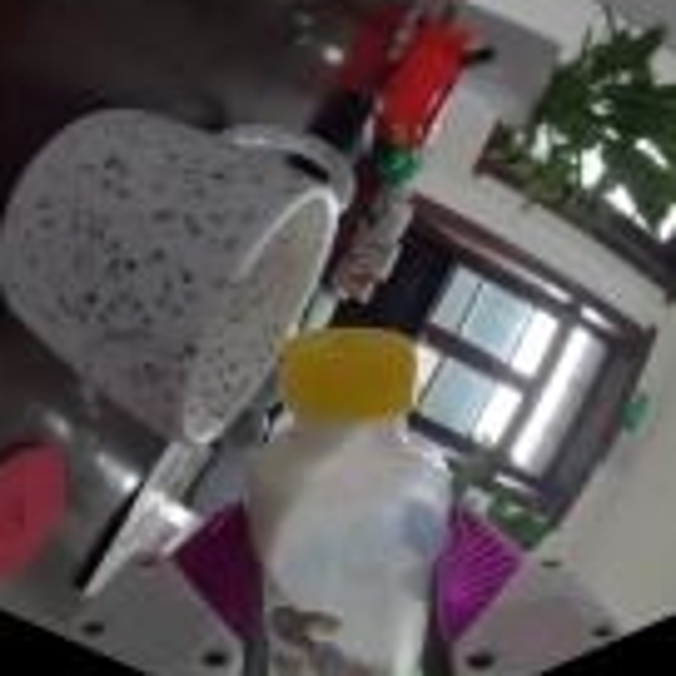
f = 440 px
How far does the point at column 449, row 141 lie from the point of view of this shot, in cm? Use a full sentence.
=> The point at column 449, row 141 sits 301 cm from the camera.
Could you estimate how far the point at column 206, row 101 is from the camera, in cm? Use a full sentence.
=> From the viewpoint of this photo, the point at column 206, row 101 is 16 cm away.
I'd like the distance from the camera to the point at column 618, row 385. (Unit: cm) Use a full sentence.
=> Measured from the camera, the point at column 618, row 385 is 310 cm away.
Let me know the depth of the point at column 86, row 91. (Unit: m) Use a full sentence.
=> From where the picture was taken, the point at column 86, row 91 is about 0.10 m away.
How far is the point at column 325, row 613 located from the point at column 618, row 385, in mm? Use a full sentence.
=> Measured in 3D, the distance from the point at column 325, row 613 to the point at column 618, row 385 is 3827 mm.
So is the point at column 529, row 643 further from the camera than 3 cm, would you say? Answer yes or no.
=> yes
